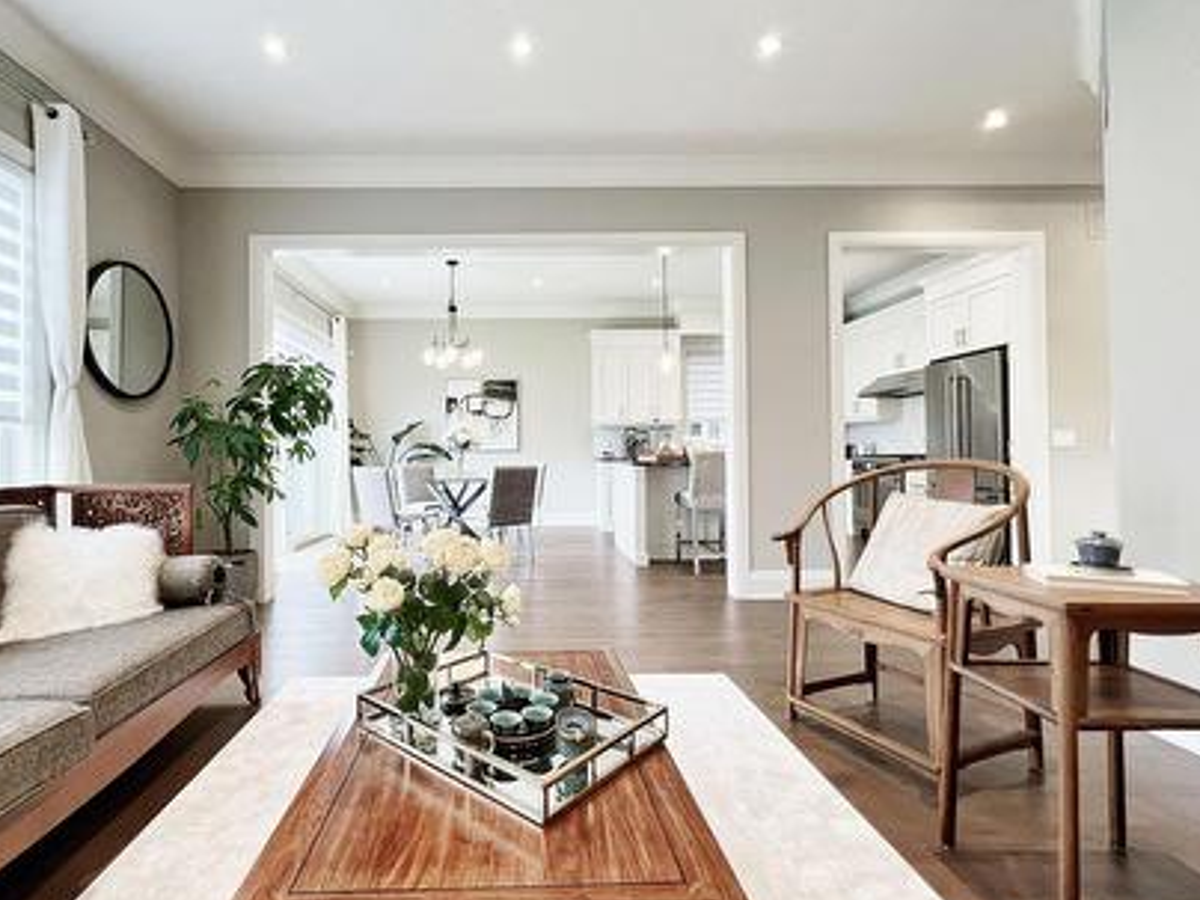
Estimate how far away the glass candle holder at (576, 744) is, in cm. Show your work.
Edges: (577, 708), (575, 796)
Physical span ≈ 18.4 cm
Apparent span = √((577 - 575)² + (796 - 708)²) = 88 px
Focal length ≈ 630 px
Depth = focal length × physical span / apparent span = 630 × 18.4 / 88 = 131.7 cm
